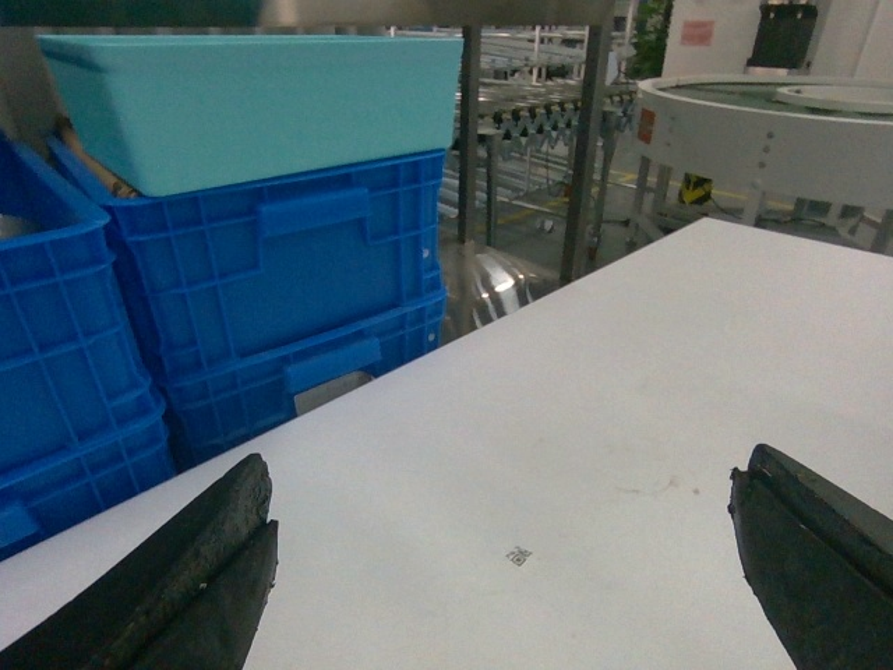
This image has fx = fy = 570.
Q1. Calculate the gripper-frame translation, excluding approach, that aligns the gripper with the turquoise box at x=251, y=105. (Unit: cm)
A1. left by 16.4 centimetres, up by 1.3 centimetres

Q2. How far ahead of your fingertips is the turquoise box at x=251, y=105, counting only the way the gripper faces (cm)?
A2. 38.8 centimetres

